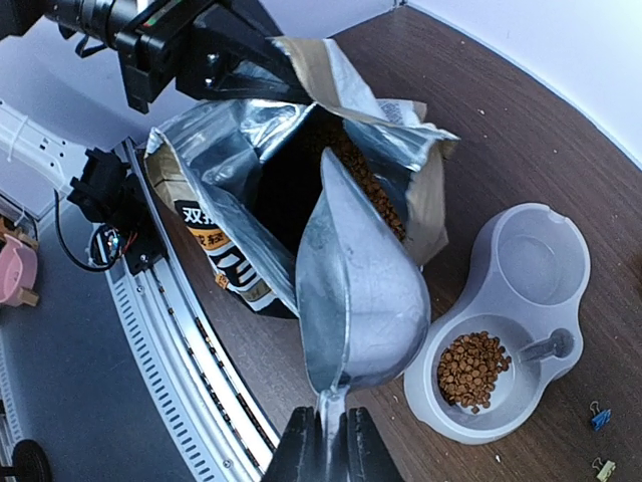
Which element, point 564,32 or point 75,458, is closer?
point 75,458

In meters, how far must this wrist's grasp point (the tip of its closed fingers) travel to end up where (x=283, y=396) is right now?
0.309

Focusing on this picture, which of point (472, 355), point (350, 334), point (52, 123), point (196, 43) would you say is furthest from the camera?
point (52, 123)

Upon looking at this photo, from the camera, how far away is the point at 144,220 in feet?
1.614

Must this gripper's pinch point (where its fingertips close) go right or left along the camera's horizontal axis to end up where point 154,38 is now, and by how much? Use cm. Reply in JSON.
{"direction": "left", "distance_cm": 8.2}

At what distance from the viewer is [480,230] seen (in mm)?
415

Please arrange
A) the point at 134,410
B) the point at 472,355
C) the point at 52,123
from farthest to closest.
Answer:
the point at 52,123 > the point at 134,410 > the point at 472,355

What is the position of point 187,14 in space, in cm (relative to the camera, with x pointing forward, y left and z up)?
(13.5, 6.9, 11.2)

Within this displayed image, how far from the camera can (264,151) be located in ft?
0.646

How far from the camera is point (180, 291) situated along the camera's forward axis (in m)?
0.443

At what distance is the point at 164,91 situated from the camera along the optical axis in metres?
0.559

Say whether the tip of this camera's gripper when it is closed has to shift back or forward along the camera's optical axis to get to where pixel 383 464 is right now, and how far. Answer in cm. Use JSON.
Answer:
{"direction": "back", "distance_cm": 3.0}

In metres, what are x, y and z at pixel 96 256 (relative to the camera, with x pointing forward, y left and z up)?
(0.490, 0.391, -0.030)

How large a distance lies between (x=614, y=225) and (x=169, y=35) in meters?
0.573

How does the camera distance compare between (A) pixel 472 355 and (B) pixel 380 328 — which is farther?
(A) pixel 472 355

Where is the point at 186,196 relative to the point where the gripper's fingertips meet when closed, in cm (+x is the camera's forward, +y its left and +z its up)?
(8.7, 8.0, 7.8)

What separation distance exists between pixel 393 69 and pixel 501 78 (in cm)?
20.6

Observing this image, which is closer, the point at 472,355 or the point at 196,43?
the point at 196,43

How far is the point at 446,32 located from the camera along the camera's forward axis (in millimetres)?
606

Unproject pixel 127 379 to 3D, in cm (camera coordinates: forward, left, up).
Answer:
(39.4, 27.7, -19.6)

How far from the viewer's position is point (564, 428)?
0.962ft

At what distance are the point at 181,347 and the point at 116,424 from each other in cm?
16.0

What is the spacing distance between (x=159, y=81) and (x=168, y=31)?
0.109ft

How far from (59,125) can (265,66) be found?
0.578m

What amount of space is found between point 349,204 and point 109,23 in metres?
0.180

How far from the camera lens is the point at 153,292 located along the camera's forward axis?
44.7 centimetres

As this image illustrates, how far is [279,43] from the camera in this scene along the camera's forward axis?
0.518ft
